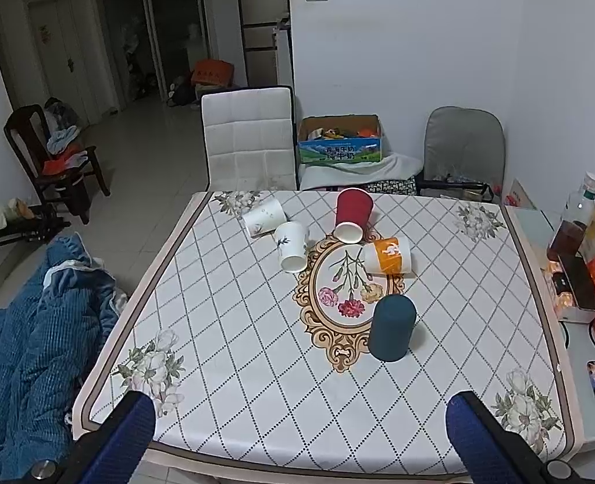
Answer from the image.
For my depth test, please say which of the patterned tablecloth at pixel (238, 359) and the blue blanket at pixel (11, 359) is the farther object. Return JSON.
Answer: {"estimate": "blue blanket"}
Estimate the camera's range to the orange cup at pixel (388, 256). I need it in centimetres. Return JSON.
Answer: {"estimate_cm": 68.2}
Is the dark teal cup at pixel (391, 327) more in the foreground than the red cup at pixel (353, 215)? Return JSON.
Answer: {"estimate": true}
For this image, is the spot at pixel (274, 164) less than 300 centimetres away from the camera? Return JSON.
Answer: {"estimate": true}
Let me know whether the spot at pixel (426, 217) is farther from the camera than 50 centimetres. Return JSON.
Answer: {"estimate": true}
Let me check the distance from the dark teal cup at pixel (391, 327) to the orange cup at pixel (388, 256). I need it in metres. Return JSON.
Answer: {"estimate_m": 0.192}
